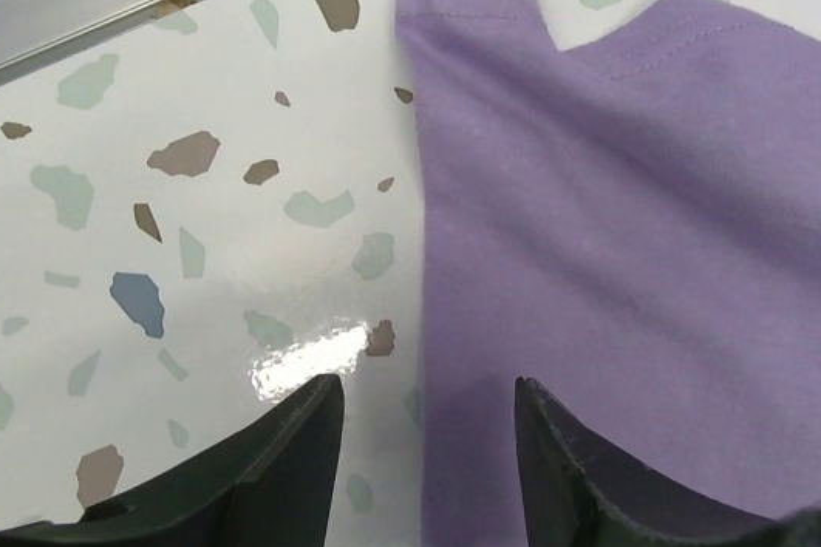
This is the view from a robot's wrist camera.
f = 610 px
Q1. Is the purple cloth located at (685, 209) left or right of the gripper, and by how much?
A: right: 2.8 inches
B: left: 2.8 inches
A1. A

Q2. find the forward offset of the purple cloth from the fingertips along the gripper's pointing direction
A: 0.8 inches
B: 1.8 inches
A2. B

